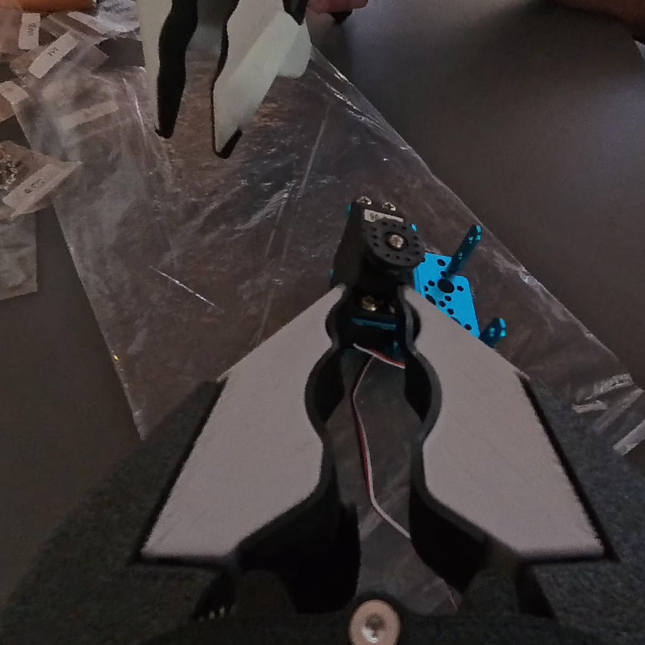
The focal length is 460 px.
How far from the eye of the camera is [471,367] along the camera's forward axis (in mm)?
95

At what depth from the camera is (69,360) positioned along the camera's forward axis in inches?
7.84

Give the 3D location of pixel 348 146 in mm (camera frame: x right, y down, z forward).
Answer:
(17, -96, 253)

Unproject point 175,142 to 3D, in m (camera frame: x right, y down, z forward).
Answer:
(-0.075, -0.096, 0.259)

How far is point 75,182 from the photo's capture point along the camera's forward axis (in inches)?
9.75

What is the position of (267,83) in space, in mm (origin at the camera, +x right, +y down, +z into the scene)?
(-21, -104, 206)

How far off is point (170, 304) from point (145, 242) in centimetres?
3.8

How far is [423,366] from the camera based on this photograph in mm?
97

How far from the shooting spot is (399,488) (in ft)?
0.534

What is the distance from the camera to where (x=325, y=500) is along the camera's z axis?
70 millimetres

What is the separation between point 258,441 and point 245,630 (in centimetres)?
3.3

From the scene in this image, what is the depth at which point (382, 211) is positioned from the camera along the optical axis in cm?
16.1

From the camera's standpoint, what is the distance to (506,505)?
0.216 feet

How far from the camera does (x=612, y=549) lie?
58mm

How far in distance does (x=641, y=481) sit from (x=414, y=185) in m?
0.196
